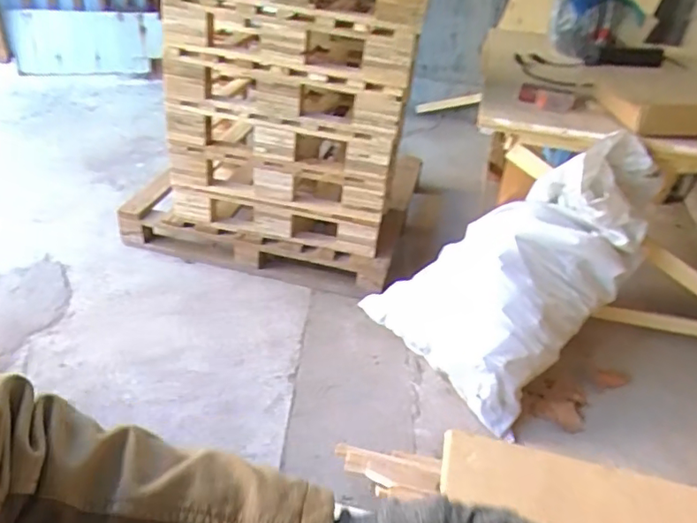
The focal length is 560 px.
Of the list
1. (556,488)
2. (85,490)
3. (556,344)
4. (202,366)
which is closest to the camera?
(85,490)

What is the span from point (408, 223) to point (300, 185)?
0.613 m

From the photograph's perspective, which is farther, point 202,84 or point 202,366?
point 202,84

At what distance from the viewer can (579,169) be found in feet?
4.618

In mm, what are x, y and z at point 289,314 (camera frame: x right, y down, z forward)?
(-179, 158, 1694)

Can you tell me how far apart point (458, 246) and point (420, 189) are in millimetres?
1191

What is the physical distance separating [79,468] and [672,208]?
9.031 feet

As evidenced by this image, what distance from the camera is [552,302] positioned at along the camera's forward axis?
133.6 cm

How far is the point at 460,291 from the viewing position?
140.8cm

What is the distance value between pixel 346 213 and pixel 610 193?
0.758 m

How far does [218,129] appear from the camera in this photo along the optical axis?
77.96 inches

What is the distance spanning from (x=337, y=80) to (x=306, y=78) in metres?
0.099

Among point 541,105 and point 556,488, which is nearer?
point 556,488

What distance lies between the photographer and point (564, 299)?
1.350 meters

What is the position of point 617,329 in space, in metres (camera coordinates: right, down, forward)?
(0.814, 0.207, 1.698)

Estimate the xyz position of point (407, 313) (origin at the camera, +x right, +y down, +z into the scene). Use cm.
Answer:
(15.9, 13.9, 151.1)

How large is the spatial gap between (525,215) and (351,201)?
53.5 cm

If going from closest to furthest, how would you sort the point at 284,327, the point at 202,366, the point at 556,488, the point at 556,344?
1. the point at 556,488
2. the point at 556,344
3. the point at 202,366
4. the point at 284,327

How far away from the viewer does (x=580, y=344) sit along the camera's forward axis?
1.648 meters

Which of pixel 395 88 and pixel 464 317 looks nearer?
pixel 464 317

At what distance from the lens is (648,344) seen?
168.0 cm

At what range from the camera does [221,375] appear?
58.17 inches

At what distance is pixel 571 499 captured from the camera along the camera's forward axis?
531 mm
